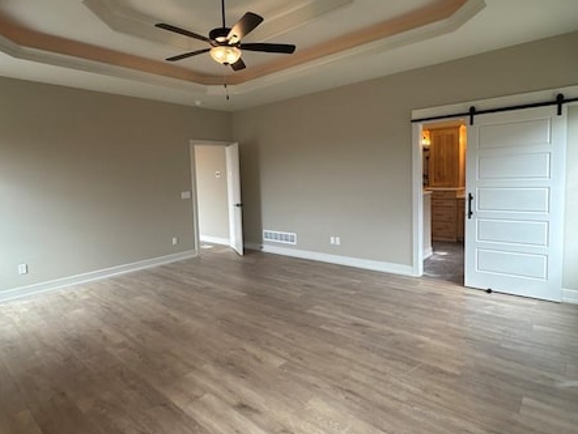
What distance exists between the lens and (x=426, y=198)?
17.8 ft

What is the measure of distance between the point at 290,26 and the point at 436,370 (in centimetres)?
354

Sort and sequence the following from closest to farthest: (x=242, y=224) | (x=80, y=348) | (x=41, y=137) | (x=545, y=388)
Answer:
(x=545, y=388)
(x=80, y=348)
(x=41, y=137)
(x=242, y=224)

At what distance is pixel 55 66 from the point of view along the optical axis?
12.2ft

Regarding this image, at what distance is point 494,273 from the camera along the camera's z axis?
4010mm

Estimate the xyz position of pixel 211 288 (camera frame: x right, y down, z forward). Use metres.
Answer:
(-1.03, 0.93, 4.52)

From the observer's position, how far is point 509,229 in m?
3.87

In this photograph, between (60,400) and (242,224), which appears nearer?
(60,400)

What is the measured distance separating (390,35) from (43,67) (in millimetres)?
3909

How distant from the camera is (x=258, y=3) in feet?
10.7

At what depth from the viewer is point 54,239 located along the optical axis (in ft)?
15.1

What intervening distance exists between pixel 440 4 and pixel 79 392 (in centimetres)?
442

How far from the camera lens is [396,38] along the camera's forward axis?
3.55 metres

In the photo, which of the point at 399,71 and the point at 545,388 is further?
the point at 399,71

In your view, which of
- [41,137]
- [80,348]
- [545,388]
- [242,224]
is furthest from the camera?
[242,224]

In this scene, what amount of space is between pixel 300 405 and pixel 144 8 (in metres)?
3.80

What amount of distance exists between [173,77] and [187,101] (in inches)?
32.3

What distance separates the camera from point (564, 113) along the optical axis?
3.40 metres

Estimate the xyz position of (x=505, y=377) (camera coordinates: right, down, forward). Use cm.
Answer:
(151, 111, 241)

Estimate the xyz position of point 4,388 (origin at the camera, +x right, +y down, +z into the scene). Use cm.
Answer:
(-204, 122, 247)

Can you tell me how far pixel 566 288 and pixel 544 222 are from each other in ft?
2.35

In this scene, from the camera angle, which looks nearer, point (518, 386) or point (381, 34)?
point (518, 386)

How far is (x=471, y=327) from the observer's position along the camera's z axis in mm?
3158
